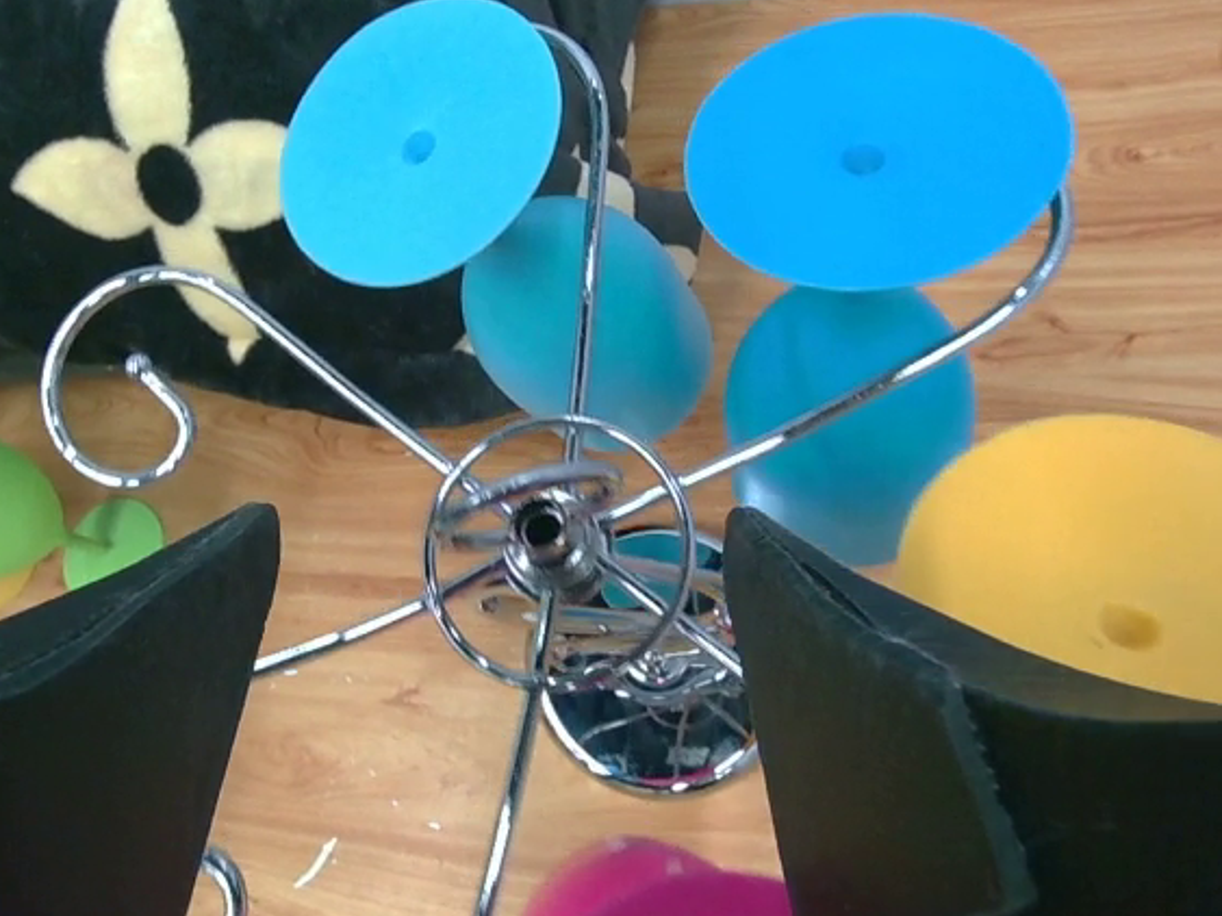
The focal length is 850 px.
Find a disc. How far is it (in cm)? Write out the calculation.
Pixel: (422, 133)
Endpoints: (306, 254), (533, 27)
Size in pixels = sqrt((533 - 306)^2 + (254 - 27)^2) = 321 px
True size ≈ 7.4 cm
Depth = focal length * true size / size in pixels = 850 * 7.4 / 321 = 19.6 cm
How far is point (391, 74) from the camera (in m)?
0.21
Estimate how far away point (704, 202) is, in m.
0.18
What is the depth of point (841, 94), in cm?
18.0
